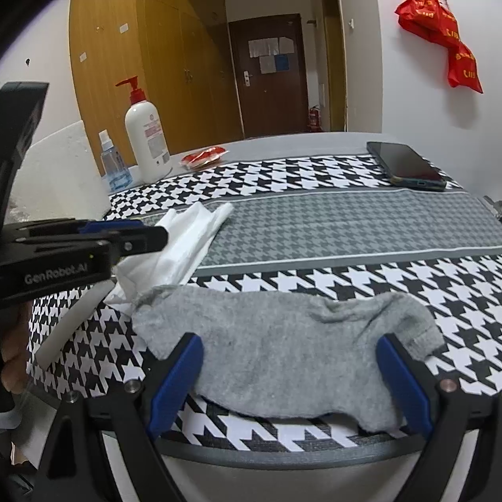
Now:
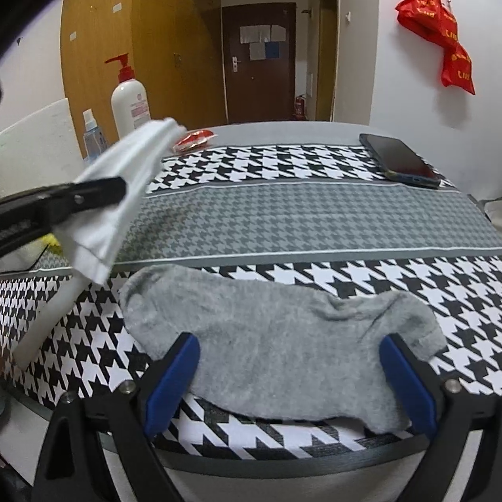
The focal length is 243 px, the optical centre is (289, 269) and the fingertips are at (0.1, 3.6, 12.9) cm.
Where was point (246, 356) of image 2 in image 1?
[246, 357]
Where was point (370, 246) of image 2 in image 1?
[372, 250]
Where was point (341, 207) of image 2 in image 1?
[345, 214]
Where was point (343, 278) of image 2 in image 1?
[343, 282]
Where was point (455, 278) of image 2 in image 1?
[458, 278]
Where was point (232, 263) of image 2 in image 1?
[239, 271]
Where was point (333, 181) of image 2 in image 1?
[339, 190]
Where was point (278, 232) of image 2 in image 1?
[283, 241]
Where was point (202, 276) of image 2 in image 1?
[207, 292]
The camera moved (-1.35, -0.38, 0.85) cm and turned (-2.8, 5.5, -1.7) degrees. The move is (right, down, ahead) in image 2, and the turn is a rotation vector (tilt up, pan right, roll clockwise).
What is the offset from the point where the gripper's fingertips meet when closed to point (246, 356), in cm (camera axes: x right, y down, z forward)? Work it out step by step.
Same point in image 1: (246, 357)
Lens distortion: small
Corrected for the turn = (246, 357) rotated by (2.8, -5.5, 1.7) degrees = (220, 344)
Shift in x = 220 − 246 = -26 px
Pixels from centre = 220 − 289 = -69 px
Depth = (focal length × move right − pixels from centre × move ahead) / shift = (243 × (-1.35) − (-69) × 0.85) / (-26) = (-328.05 − (-58.65)) / (-26) = -269.4 / (-26) = 10.4 cm
Right of the camera ≈ -1.9 cm
Down from the camera ≈ 3.9 cm
Offset = (right, down, depth) − fingertips = (-1.9, 3.9, 10.4) − (0.1, 3.6, 12.9) = (-2.0, 0.3, -2.5) cm
Would the fingertips close on that exact spot? maybe
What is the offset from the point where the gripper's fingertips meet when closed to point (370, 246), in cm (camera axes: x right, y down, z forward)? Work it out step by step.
Same point in image 1: (372, 250)
Lens distortion: small
Corrected for the turn = (372, 250) rotated by (2.8, -5.5, 1.7) degrees = (348, 241)
Shift in x = 348 − 370 = -22 px
Pixels from centre = 348 − 289 = 59 px
Depth = (focal length × move right − pixels from centre × move ahead) / shift = (243 × (-1.35) − 59 × 0.85) / (-22) = (-328.05 − 50.15) / (-22) = -378.2 / (-22) = 17.2 cm
Right of the camera ≈ 6.0 cm
Down from the camera ≈ -1.7 cm
Offset = (right, down, depth) − fingertips = (6.0, -1.7, 17.2) − (0.1, 3.6, 12.9) = (5.9, -5.3, 4.3) cm
Would the fingertips close on that exact spot? no
